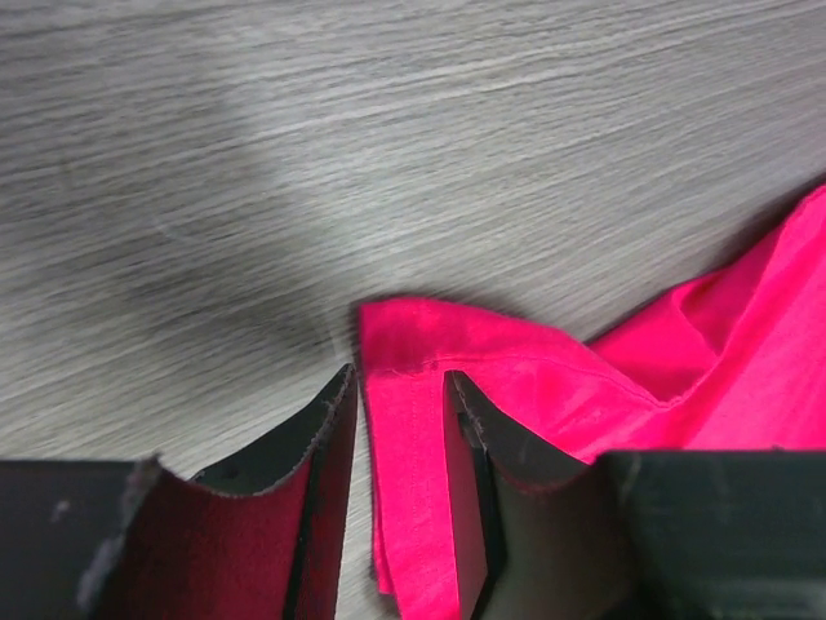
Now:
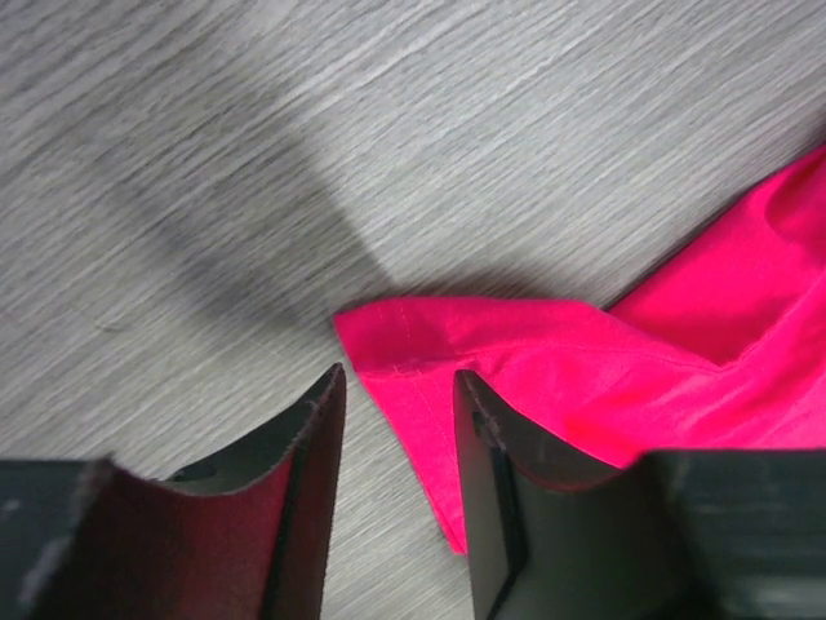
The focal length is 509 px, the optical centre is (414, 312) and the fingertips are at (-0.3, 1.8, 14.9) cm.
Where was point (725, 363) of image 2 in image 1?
[663, 402]
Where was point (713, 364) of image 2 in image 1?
[655, 399]
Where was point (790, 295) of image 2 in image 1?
[699, 369]
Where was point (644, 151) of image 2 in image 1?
[626, 232]
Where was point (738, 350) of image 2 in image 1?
[669, 398]
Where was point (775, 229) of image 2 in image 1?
[688, 319]
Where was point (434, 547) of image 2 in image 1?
[358, 584]
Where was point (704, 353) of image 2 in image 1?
[648, 389]
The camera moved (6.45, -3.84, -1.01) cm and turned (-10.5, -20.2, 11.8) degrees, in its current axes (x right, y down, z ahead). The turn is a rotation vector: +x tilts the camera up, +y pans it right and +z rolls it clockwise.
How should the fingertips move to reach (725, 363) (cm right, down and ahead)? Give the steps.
Same point in image 1: (663, 402)
Lens distortion: small
With the camera's turn undone = (663, 402) rotated by (10.5, 20.2, -11.8) degrees = (950, 230)
Parallax in x = 950 - 725 = 225 px
Pixels from centre = 950 - 414 = 536 px
Depth = (focal length * move right - pixels from centre * move ahead) / parallax = (509 * 6.45 - 536 * (-1.01)) / 225 = (3283.05 - (-541.36)) / 225 = 3824.41 / 225 = 17.0 cm
Right of the camera = (x - centre x) * depth / focal length = (725 - 414) * 17.0 / 509 = 10.4 cm
Down from the camera = (y - centre y) * depth / focal length = (363 - 312) * 17.0 / 509 = 1.7 cm
Offset = (right, down, depth) - fingertips = (10.4, 1.7, 17.0) - (-0.3, 1.8, 14.9) = (10.7, -0.1, 2.1) cm
Is that point where the fingertips would close? no
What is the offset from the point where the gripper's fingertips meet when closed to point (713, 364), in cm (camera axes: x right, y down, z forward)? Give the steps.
Same point in image 1: (655, 399)
Lens distortion: small
With the camera's turn undone = (655, 399) rotated by (10.5, 20.2, -11.8) degrees = (936, 228)
Parallax in x = 936 - 713 = 223 px
Pixels from centre = 936 - 414 = 522 px
Depth = (focal length * move right - pixels from centre * move ahead) / parallax = (509 * 6.45 - 522 * (-1.01)) / 223 = (3283.05 - (-527.22)) / 223 = 3810.27 / 223 = 17.1 cm
Right of the camera ~ 10.2 cm
Down from the camera ~ 1.8 cm
Offset = (right, down, depth) - fingertips = (10.2, 1.8, 17.1) - (-0.3, 1.8, 14.9) = (10.5, 0.0, 2.2) cm
Is that point where the fingertips would close? no
